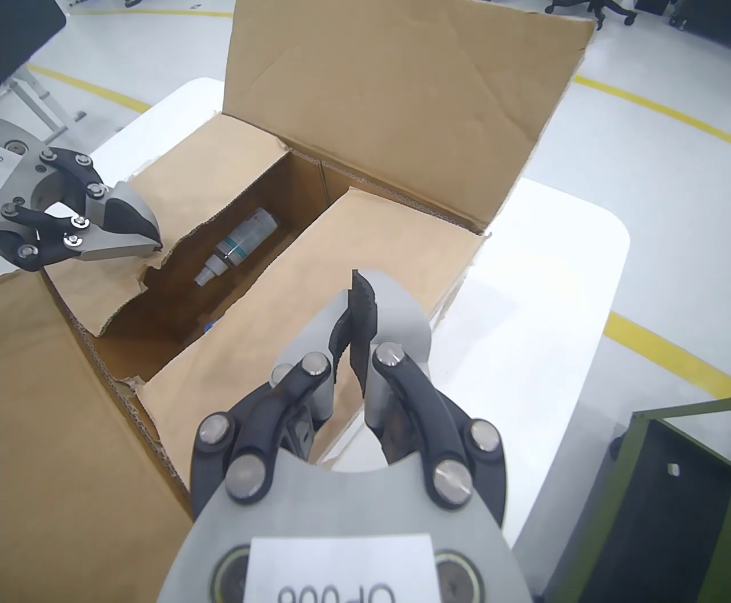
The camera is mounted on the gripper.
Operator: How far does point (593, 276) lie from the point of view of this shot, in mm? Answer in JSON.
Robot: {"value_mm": 321}
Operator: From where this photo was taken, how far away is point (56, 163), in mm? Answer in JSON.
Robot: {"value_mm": 162}
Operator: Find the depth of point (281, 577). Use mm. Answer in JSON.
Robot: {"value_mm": 46}
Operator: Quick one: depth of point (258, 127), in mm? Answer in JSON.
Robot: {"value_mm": 274}
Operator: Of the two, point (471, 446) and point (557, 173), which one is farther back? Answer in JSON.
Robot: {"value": "point (557, 173)"}
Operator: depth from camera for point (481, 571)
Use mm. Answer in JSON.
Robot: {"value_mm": 47}
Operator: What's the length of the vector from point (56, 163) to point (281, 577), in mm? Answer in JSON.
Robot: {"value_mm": 249}
